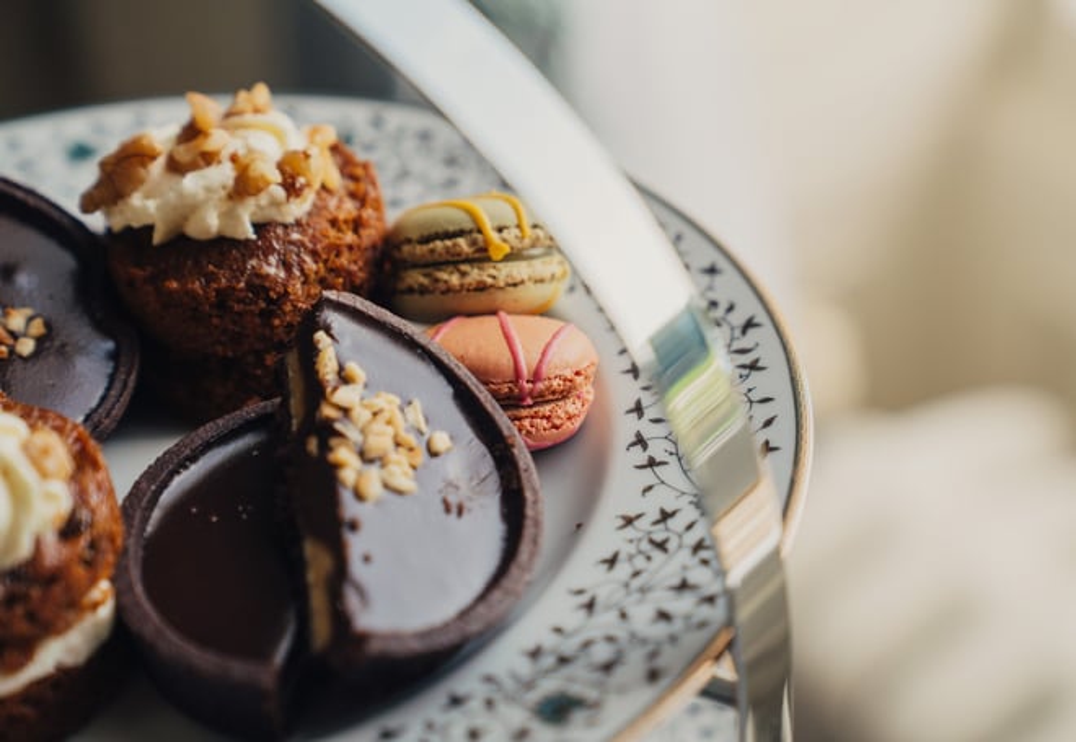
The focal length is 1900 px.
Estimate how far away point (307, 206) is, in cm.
42.9
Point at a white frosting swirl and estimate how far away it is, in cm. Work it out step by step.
Pixel: (216, 186)
Edge pixels: (110, 225), (315, 149)
Apparent size = √((315 − 110)² + (225 − 149)²) = 219 px
Actual size ≈ 4.9 cm
Distance from the camera = focal length × actual size ÷ apparent size = 1900 × 4.9 ÷ 219 = 42.5 cm
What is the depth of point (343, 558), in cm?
35.3
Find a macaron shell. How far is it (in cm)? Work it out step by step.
Pixel: (480, 287)
Edge pixels: (392, 297), (568, 278)
Apparent size = √((568 − 392)² + (297 − 278)²) = 177 px
Actual size ≈ 4.1 cm
Distance from the camera = focal length × actual size ÷ apparent size = 1900 × 4.1 ÷ 177 = 44.0 cm
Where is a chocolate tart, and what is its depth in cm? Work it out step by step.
Pixel: (396, 537)
Edge pixels: (361, 299), (432, 664)
Apparent size = √((432 − 361)² + (664 − 299)²) = 372 px
Actual size ≈ 7.2 cm
Distance from the camera = focal length × actual size ÷ apparent size = 1900 × 7.2 ÷ 372 = 36.8 cm
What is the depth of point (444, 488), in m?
0.37
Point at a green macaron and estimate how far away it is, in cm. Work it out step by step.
Pixel: (473, 260)
Edge pixels: (390, 258), (566, 261)
Apparent size = √((566 − 390)² + (261 − 258)²) = 176 px
Actual size ≈ 4.1 cm
Distance from the camera = focal length × actual size ÷ apparent size = 1900 × 4.1 ÷ 176 = 44.3 cm
